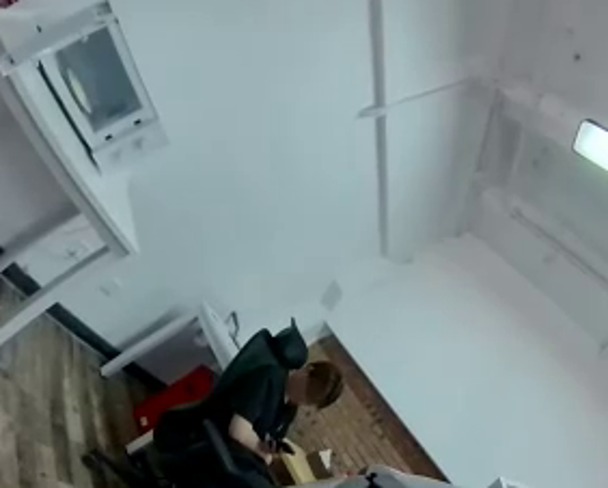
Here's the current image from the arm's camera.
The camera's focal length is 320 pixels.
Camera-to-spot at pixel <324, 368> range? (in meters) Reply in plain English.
That's 1.55 m.
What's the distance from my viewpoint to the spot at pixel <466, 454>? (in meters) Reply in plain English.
Around 1.72 m.
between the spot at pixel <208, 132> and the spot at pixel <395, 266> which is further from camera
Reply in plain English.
My answer is the spot at pixel <395, 266>.
